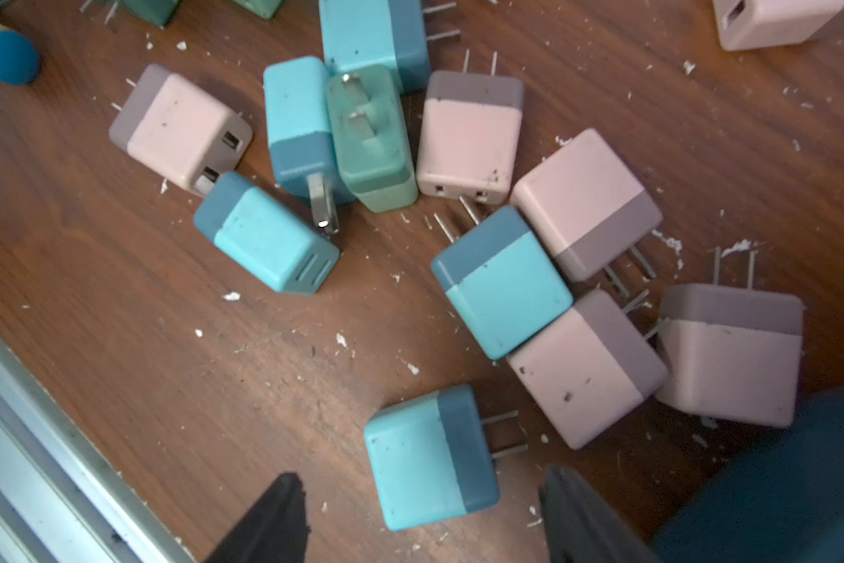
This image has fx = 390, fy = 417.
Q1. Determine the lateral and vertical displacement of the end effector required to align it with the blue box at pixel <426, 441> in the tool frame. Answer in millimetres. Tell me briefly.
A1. You'd move 5 millimetres right and 40 millimetres down.

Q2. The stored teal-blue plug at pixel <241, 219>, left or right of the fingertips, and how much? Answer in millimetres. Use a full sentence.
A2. Laterally, the stored teal-blue plug at pixel <241, 219> lies away from the gripper tips by 72 millimetres left.

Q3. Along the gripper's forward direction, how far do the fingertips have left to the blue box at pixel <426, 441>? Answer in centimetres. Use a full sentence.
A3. In the gripper's forward direction, the gap from the tips to the blue box at pixel <426, 441> measures 5.1 centimetres.

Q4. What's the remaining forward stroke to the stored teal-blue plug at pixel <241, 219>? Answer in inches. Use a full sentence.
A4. Measured along the approach axis, the fingertips are short of the stored teal-blue plug at pixel <241, 219> by 3.5 inches.

